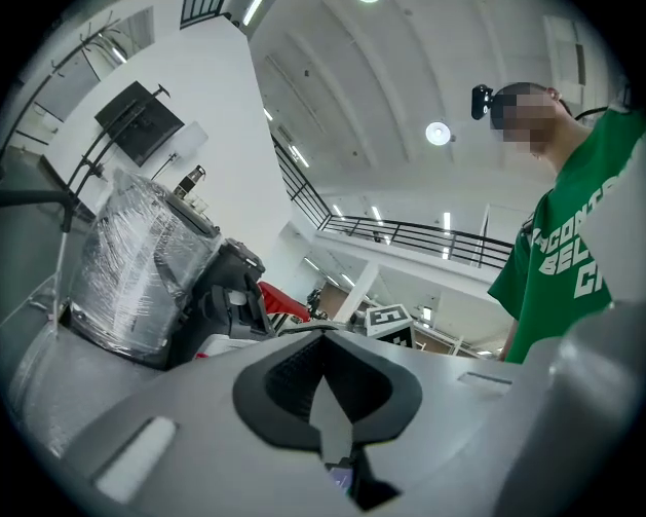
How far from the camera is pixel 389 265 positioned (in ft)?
10.222

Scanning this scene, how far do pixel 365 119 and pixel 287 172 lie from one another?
3119 mm

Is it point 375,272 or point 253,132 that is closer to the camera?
point 253,132

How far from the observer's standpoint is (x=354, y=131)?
4.476 m

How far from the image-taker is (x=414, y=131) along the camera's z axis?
3378 mm

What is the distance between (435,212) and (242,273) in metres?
6.269

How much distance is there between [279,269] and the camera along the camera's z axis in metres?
5.940

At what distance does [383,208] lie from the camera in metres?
6.600

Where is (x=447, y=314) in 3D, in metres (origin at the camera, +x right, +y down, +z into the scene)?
(3.673, 1.647, 3.763)

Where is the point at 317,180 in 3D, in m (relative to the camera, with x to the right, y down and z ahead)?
(-0.272, -4.177, 7.796)

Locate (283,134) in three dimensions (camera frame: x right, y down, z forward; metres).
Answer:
(-1.717, -5.497, 5.691)

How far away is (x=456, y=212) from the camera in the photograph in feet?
13.969

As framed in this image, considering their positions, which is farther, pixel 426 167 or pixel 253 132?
pixel 426 167

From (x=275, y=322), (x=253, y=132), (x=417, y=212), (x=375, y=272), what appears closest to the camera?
(x=253, y=132)

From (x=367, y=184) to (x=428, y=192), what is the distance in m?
2.538

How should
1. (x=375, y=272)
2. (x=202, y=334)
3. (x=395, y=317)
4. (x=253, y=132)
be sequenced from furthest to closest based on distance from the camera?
1. (x=375, y=272)
2. (x=253, y=132)
3. (x=202, y=334)
4. (x=395, y=317)

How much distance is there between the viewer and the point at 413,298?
15.159 feet

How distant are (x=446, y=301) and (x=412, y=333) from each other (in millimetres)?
4424

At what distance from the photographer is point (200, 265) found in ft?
2.499

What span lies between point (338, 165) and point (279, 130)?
3.054 m

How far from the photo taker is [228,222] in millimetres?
2051

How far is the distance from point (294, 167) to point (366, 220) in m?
2.644

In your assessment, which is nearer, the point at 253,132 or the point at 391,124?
the point at 253,132
